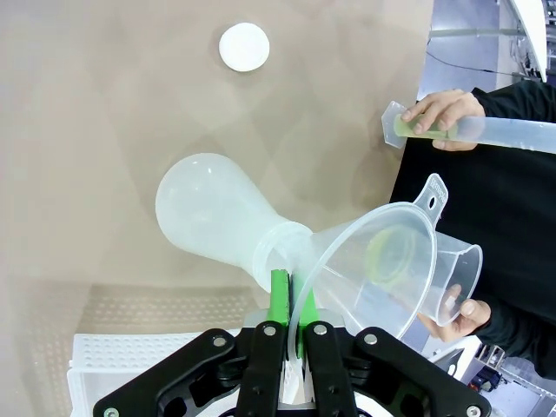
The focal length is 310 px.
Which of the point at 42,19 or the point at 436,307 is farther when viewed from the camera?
the point at 436,307

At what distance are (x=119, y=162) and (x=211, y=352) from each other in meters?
0.238

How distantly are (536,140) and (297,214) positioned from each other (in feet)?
1.021

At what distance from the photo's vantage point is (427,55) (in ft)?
5.835

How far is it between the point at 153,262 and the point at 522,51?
4892mm

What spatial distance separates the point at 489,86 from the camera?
241.1cm

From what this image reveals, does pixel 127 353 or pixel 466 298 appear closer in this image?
pixel 127 353

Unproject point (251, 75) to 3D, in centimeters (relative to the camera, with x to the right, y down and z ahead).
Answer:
(-3.1, -14.9, 31.7)

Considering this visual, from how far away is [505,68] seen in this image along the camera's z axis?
8.585ft

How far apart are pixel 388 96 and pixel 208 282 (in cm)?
37.2

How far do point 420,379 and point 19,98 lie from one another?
334 millimetres

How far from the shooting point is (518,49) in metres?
2.831

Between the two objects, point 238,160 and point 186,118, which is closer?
point 186,118

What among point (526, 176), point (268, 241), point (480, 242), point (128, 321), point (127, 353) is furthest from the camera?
point (480, 242)

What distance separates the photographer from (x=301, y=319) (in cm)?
11.6

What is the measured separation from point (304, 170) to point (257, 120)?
9.1 centimetres

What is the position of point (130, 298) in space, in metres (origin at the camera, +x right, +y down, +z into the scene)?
(-0.161, 0.092, 0.305)

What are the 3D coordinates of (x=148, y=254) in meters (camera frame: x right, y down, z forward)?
(-0.137, 0.044, 0.306)

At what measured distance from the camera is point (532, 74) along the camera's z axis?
2.957 m

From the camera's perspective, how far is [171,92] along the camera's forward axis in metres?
0.277

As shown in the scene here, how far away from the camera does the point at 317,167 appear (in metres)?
0.399

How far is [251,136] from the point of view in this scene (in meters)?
0.338

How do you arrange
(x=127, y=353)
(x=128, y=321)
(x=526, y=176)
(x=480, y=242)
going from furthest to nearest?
(x=480, y=242), (x=526, y=176), (x=128, y=321), (x=127, y=353)
